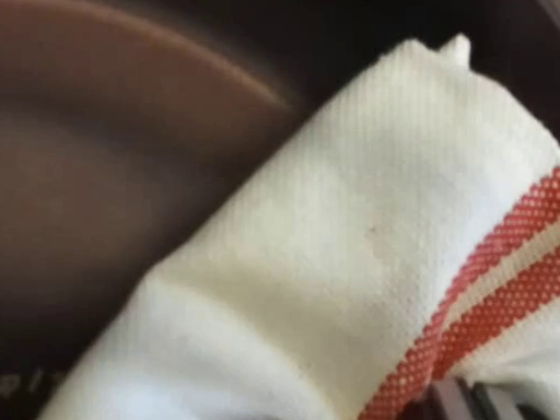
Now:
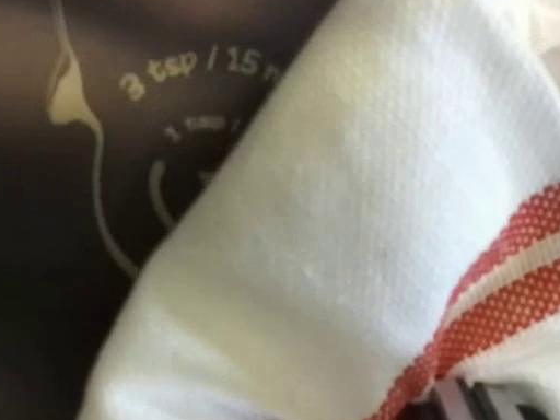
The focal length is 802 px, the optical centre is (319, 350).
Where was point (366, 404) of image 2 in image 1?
moved
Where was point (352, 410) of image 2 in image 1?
moved
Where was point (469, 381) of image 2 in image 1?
moved
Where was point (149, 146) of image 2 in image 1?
out of view
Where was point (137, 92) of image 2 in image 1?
out of view
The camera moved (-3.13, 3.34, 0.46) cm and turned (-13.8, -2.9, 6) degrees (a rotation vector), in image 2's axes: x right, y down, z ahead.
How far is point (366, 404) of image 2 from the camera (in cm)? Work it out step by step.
Match in image 1: it moved, so can't triangulate
Depth by eye ≈ 15.9 cm
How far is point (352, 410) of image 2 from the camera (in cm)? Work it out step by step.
Match in image 1: it moved, so can't triangulate
Depth by eye ≈ 15.9 cm
